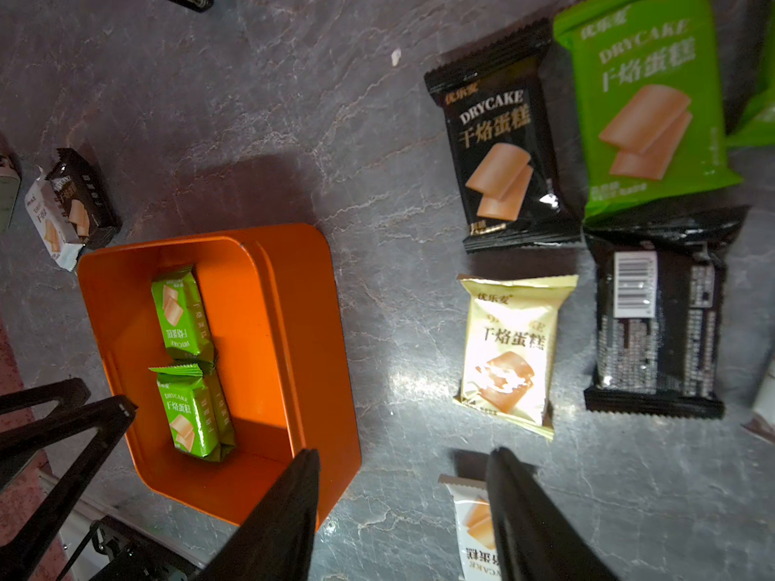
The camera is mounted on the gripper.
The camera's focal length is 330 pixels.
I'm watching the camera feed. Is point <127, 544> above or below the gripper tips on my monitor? below
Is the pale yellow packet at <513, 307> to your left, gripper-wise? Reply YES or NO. NO
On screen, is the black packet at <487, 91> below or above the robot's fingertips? above
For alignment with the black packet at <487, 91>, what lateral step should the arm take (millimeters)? 37mm right
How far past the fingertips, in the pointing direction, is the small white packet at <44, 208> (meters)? 0.258m
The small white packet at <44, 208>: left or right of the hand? left
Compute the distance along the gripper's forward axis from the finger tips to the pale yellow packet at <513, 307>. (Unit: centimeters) 7.7cm
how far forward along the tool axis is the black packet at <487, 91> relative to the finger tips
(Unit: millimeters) 102mm
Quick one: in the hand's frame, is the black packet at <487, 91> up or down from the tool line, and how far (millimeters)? 95mm up
